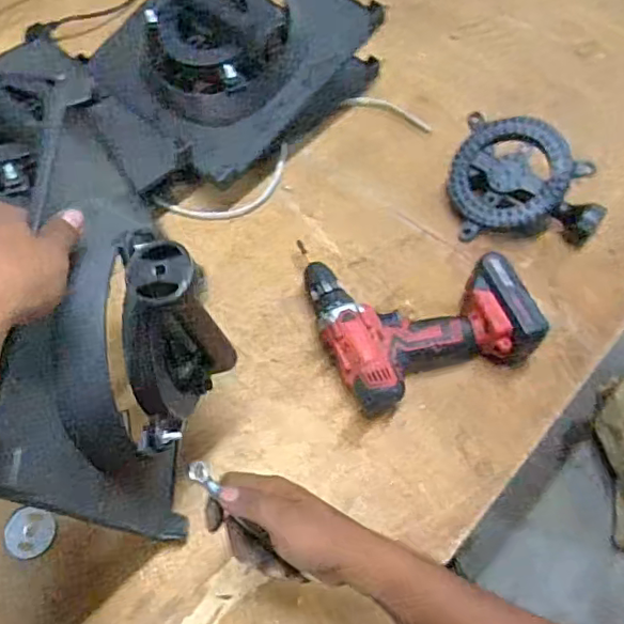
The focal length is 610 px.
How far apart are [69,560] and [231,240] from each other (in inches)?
16.27

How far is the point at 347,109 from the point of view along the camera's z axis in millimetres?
889

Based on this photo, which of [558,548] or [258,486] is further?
[558,548]

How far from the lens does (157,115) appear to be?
75.0 cm

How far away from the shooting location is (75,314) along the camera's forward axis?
395mm

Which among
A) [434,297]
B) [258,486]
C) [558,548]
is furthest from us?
[558,548]

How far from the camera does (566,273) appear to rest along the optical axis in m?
0.769

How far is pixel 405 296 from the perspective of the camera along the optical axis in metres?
0.743

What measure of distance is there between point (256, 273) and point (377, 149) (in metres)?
0.254

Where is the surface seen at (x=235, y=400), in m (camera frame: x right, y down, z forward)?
(-0.086, 0.097, 0.653)

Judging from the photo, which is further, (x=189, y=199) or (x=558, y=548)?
(x=558, y=548)

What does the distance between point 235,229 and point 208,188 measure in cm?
6.8

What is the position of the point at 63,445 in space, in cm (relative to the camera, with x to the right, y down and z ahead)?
(-16.6, 8.9, 38.3)

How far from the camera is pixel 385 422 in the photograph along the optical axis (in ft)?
2.125

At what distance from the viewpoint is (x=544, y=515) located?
4.638ft

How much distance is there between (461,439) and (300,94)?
45.5 cm

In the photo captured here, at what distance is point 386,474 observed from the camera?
619mm

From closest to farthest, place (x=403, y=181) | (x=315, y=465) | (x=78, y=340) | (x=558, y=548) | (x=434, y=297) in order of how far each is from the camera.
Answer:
(x=78, y=340) < (x=315, y=465) < (x=434, y=297) < (x=403, y=181) < (x=558, y=548)

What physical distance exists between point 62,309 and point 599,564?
142.0 cm

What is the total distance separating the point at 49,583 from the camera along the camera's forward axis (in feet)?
1.785

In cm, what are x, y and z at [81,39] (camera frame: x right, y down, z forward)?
(-35.8, -41.9, 92.8)

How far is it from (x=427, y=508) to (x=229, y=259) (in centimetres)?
36.9

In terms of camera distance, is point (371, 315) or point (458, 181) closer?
point (371, 315)
